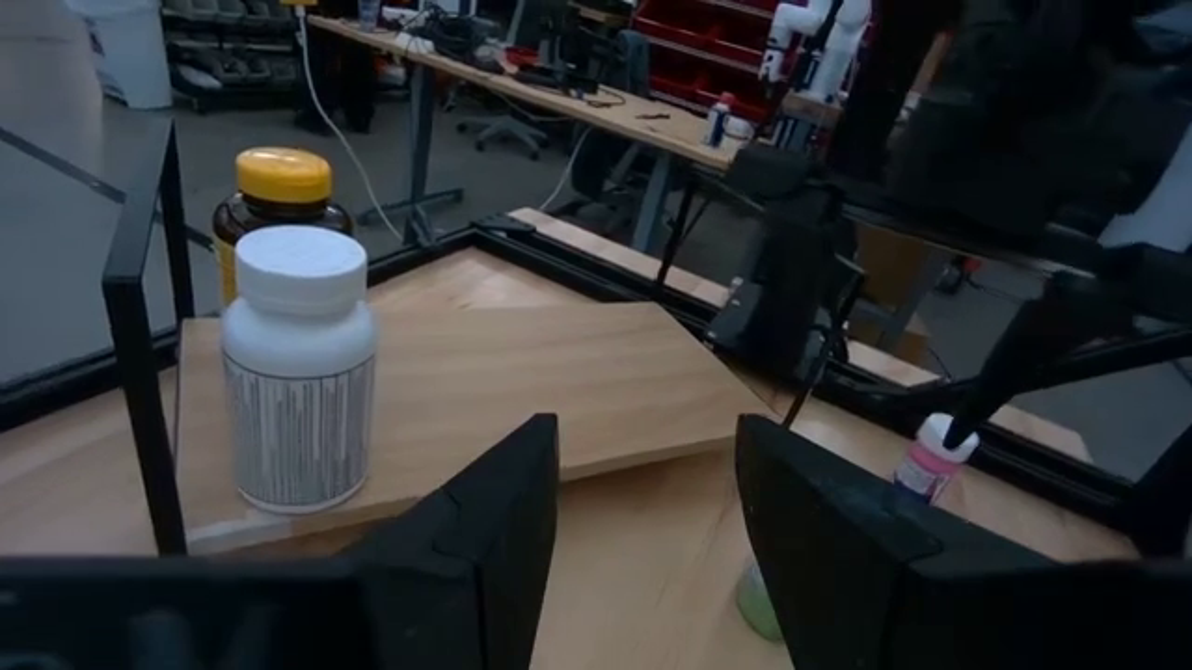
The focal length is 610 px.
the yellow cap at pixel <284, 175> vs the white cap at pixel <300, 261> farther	The yellow cap.
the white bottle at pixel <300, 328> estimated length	13.6 cm.
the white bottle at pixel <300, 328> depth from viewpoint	24.9 cm.
